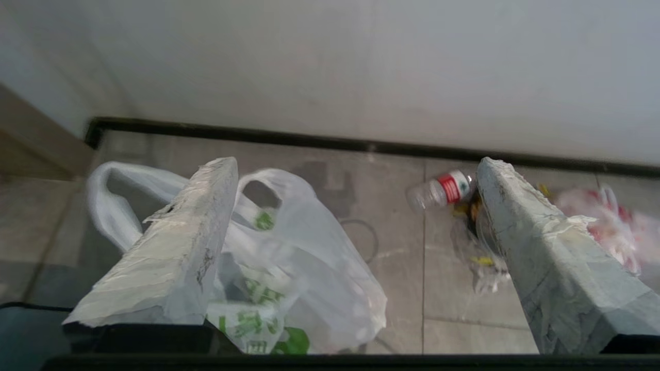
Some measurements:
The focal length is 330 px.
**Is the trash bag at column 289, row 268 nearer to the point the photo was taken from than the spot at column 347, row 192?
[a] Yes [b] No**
a

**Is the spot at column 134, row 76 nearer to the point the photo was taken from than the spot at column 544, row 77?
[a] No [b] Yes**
a

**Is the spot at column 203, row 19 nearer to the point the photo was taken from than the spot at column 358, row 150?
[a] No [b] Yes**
b

